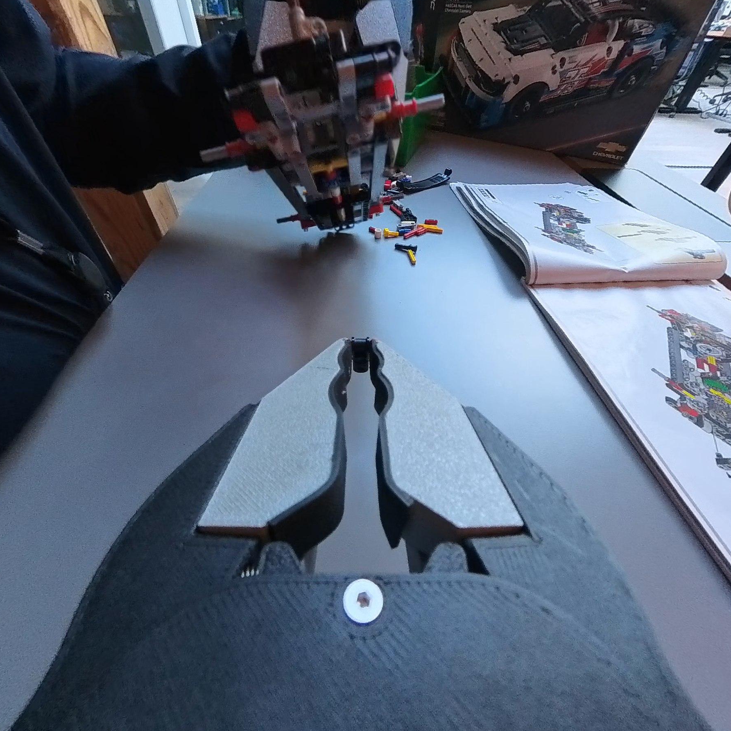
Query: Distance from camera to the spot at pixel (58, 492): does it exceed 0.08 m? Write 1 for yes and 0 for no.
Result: 1
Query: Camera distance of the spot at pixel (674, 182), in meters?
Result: roughly 0.538 m
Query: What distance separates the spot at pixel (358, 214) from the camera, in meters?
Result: roughly 0.333 m
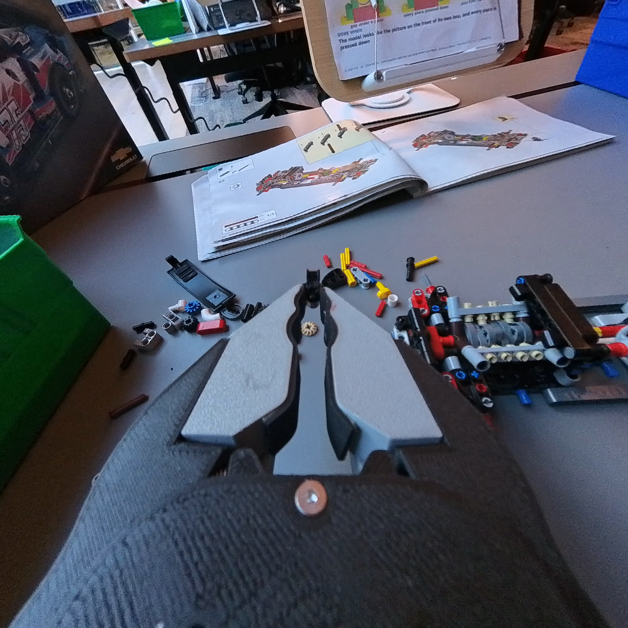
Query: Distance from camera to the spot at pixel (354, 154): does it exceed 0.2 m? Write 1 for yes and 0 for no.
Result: 1
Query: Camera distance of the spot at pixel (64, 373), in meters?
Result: roughly 0.197 m
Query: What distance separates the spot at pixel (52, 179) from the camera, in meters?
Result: roughly 0.360 m
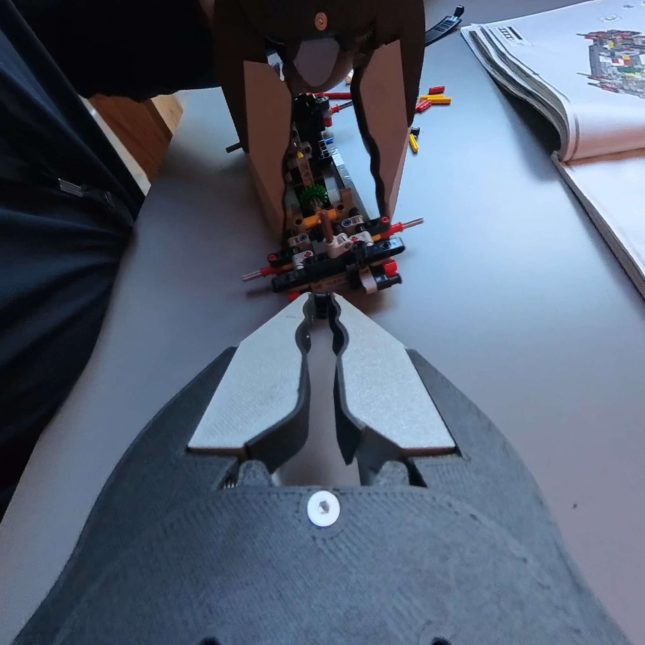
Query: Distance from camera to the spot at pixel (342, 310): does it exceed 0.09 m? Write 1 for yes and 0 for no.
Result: 1
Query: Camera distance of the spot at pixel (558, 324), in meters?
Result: roughly 0.162 m
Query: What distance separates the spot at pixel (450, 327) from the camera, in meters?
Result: roughly 0.172 m
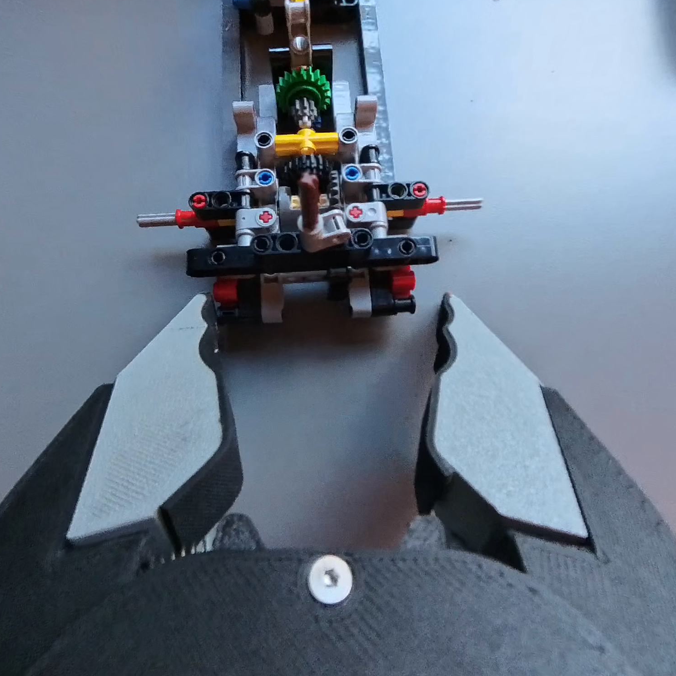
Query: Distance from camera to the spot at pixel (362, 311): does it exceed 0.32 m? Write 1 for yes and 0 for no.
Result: 0
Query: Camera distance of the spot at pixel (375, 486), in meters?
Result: roughly 0.139 m
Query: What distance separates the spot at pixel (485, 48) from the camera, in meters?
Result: roughly 0.179 m
